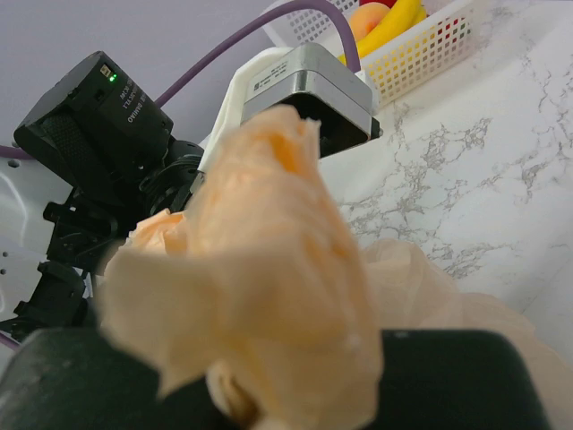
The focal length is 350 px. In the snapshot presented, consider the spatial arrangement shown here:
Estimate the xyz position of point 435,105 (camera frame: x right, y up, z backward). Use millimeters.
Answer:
(199, 146, -460)

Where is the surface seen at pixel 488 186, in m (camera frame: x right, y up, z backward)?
(0.211, 0.030, -0.360)

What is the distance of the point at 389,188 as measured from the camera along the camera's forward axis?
41.7 cm

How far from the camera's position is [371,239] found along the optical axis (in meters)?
0.39

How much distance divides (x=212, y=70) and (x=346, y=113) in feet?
2.14

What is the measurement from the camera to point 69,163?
0.611 feet

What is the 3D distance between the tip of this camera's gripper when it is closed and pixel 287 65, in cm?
7.9

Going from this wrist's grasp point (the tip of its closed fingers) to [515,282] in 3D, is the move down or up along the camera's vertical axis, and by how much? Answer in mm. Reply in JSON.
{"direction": "down", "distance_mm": 37}

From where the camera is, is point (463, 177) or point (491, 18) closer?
point (463, 177)

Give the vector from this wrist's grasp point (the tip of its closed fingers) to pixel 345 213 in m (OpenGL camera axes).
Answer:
(0.075, 0.023, -0.277)

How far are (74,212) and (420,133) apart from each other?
0.39 metres

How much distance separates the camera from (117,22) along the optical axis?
0.58 metres

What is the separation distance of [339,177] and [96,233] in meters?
0.31

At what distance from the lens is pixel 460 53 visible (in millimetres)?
471

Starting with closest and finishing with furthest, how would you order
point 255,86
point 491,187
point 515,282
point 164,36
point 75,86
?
point 255,86 < point 75,86 < point 515,282 < point 491,187 < point 164,36

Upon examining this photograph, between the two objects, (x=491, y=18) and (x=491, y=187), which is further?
(x=491, y=18)

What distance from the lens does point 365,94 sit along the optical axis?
0.14 metres

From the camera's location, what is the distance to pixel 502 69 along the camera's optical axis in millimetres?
443

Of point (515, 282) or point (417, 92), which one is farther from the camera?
point (417, 92)

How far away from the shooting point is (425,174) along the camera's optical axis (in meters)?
0.41

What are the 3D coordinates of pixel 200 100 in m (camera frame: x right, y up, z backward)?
(-0.174, 0.238, -0.723)

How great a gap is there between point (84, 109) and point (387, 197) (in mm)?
327

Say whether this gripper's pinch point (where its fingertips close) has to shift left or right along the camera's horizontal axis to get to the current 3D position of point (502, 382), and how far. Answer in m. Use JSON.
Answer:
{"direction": "right", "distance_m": 0.021}

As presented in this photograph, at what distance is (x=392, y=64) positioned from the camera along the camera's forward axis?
17.14 inches

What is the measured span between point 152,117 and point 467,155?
0.34 metres

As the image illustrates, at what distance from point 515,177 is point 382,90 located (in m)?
0.20

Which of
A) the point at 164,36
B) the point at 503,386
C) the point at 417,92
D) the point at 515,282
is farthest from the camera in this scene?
the point at 164,36
